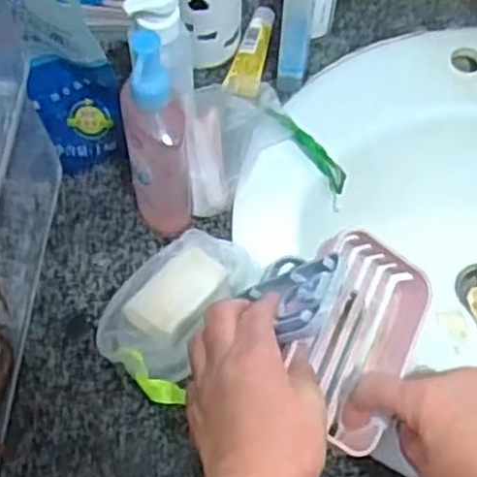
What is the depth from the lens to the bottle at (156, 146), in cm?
54.3
